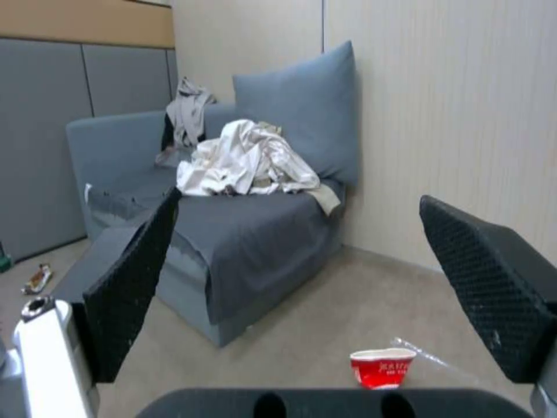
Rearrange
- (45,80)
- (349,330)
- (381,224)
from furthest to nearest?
(45,80) > (381,224) > (349,330)

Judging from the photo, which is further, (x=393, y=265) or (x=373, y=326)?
(x=393, y=265)

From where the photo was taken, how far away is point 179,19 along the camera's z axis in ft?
6.281

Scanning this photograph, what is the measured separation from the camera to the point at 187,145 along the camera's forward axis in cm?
175.0

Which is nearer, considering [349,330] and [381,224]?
[349,330]

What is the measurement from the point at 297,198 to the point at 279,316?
0.319 meters

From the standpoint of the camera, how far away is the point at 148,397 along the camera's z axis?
2.460 ft

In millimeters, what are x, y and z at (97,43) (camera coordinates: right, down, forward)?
(-1086, -761, 1679)

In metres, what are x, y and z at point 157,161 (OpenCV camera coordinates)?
(-0.755, -0.239, 1.764)

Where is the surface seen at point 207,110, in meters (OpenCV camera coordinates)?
(-0.411, -0.442, 1.633)

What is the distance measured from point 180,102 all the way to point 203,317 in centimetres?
124.7

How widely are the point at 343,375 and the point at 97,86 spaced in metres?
1.835

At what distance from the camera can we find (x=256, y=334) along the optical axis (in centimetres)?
91.1

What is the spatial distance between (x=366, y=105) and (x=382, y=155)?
0.167 metres

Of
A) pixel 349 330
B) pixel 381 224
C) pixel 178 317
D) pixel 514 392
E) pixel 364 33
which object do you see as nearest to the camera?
pixel 514 392

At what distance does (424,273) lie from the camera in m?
1.110

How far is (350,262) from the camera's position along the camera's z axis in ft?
4.093

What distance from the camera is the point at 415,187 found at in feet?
3.637

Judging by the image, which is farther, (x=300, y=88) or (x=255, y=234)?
(x=300, y=88)

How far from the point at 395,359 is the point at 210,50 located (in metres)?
1.657

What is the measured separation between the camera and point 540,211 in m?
0.877

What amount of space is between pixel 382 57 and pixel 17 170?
187.9cm

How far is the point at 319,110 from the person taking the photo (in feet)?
3.820
